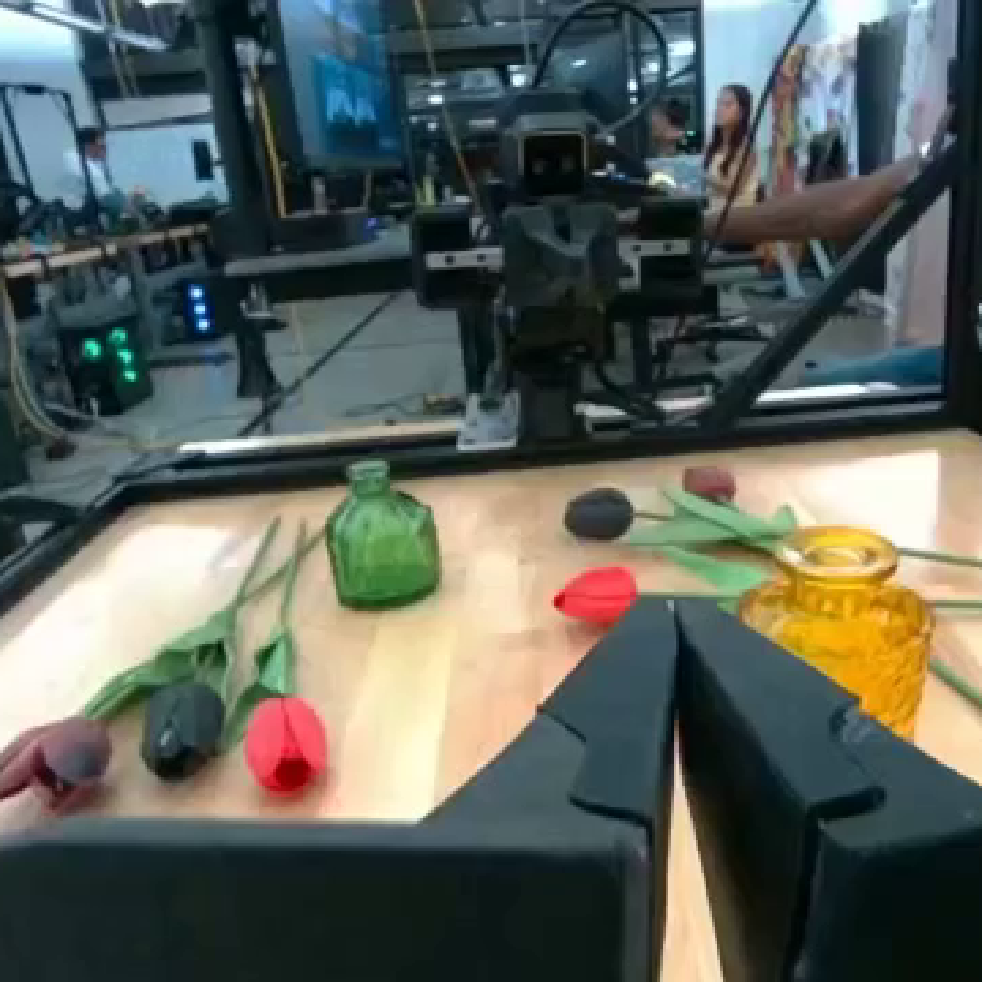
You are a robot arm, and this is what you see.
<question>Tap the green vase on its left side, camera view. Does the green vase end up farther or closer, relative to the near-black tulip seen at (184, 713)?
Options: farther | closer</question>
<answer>farther</answer>
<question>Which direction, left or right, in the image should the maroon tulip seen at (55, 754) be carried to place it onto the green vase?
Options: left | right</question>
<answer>right</answer>
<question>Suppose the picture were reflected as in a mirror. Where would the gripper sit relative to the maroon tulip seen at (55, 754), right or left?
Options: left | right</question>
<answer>left</answer>
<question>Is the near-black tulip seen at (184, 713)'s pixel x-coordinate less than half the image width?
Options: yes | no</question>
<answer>yes</answer>
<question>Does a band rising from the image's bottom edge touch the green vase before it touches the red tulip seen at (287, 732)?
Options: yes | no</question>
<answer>no</answer>
